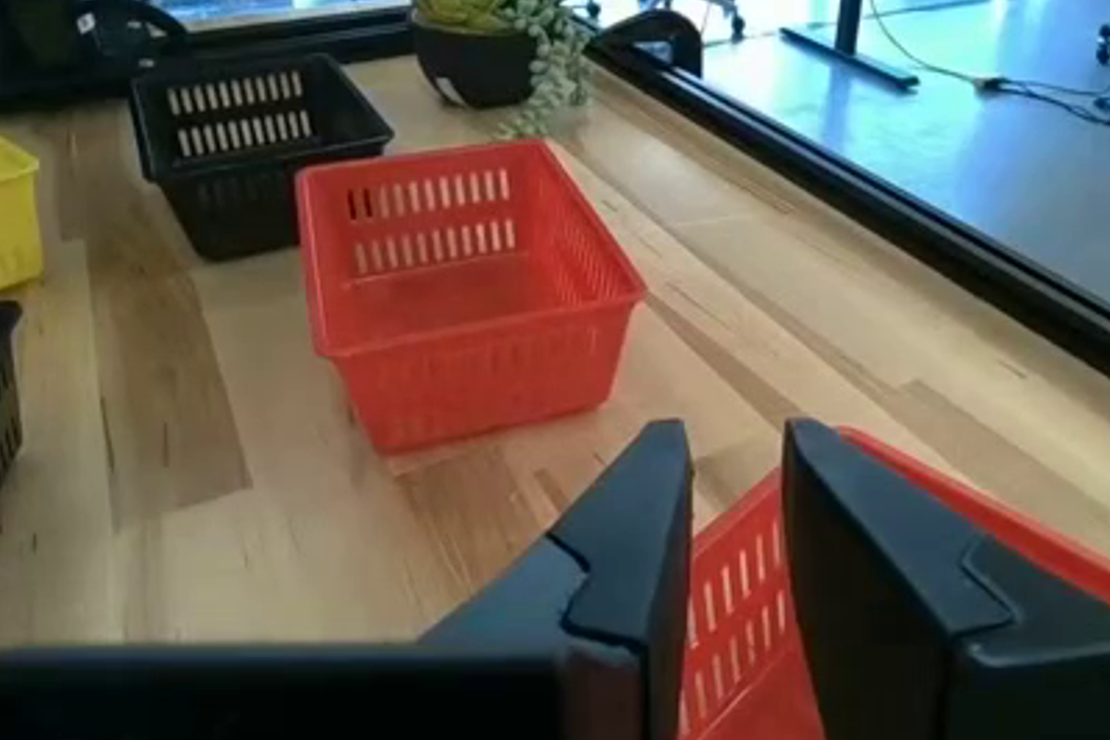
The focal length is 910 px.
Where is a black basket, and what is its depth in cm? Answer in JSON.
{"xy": [246, 121], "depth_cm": 54.6}
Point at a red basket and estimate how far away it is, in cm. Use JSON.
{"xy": [746, 716], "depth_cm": 24.4}
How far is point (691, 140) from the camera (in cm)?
57.4
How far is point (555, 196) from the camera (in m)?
0.417
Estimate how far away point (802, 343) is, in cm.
39.1
